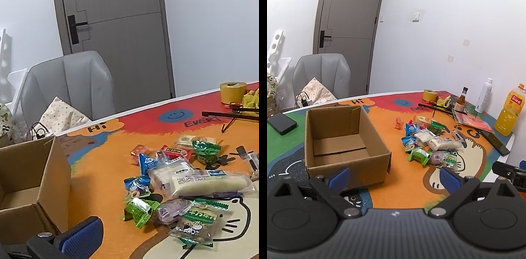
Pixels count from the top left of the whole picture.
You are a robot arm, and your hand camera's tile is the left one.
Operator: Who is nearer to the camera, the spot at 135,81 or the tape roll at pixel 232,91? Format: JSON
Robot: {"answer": "tape roll at pixel 232,91"}
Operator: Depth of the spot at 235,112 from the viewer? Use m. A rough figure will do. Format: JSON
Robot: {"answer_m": 0.67}
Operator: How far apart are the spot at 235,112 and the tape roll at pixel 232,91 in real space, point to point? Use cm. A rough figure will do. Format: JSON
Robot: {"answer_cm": 7}
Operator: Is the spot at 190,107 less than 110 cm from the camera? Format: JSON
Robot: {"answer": true}
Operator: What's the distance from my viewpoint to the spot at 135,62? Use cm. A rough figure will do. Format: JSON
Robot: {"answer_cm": 224}
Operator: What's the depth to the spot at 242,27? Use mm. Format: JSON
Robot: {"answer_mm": 1183}
